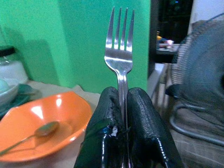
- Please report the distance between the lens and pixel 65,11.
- ~38.2 cm
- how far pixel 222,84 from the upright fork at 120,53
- ~52.2 cm
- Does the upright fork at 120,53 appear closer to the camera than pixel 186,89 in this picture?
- Yes
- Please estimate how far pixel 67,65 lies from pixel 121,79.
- ~38.7 cm
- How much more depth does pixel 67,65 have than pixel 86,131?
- ~39.5 cm
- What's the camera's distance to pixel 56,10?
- ~39.4 cm
